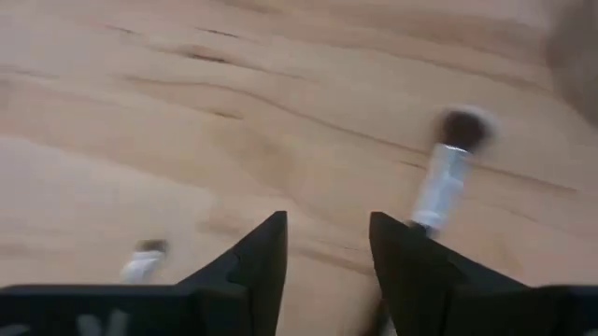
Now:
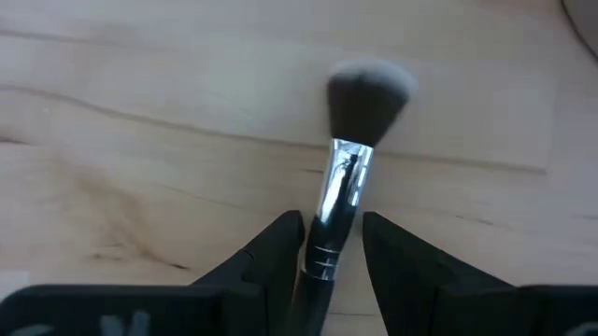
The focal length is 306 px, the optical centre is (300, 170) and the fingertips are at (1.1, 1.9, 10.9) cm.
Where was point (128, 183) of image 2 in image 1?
[295, 150]
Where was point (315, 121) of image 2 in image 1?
[421, 137]
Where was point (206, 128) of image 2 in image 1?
[348, 130]
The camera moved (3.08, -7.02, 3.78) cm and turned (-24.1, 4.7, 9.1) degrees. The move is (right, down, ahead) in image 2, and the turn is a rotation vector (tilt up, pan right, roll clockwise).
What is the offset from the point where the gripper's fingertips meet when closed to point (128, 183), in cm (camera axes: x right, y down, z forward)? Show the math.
Same point in image 1: (295, 150)
Lens distortion: small
Without the rotation = (295, 150) rotated by (24.1, -4.7, -9.1) degrees = (252, 12)
Shift in y = 12 - 183 = -171 px
Pixels from centre = 12 - 170 = -158 px
Depth = (focal length · move down - pixels from centre · move ahead) / shift = (306 · (-7.02) - (-158) · 3.78) / (-171) = (-2148.12 - (-597.24)) / (-171) = -1550.88 / (-171) = 9.1 cm
Right of the camera = (x - centre x) · depth / focal length = (128 - 300) · 9.1 / 306 = -5.1 cm
Down from the camera = (y - centre y) · depth / focal length = (183 - 170) · 9.1 / 306 = 0.4 cm
From the fingertips = (right, down, depth) - fingertips = (-5.1, 0.4, 9.1) - (1.1, 1.9, 10.9) = (-6.2, -1.5, -1.8) cm
Between the fingers? no
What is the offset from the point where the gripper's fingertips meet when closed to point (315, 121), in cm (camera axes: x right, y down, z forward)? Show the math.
Same point in image 1: (421, 137)
Lens distortion: small
Without the rotation = (421, 137) rotated by (24.1, -4.7, -9.1) degrees = (391, -25)
Shift in y = -25 - 121 = -146 px
Pixels from centre = -25 - 170 = -195 px
Depth = (focal length · move down - pixels from centre · move ahead) / shift = (306 · (-7.02) - (-195) · 3.78) / (-146) = (-2148.12 - (-737.1)) / (-146) = -1411.02 / (-146) = 9.7 cm
Right of the camera = (x - centre x) · depth / focal length = (315 - 300) · 9.7 / 306 = 0.5 cm
Down from the camera = (y - centre y) · depth / focal length = (121 - 170) · 9.7 / 306 = -1.6 cm
From the fingertips = (right, down, depth) - fingertips = (0.5, -1.6, 9.7) - (1.1, 1.9, 10.9) = (-0.6, -3.5, -1.2) cm
Between the fingers? no
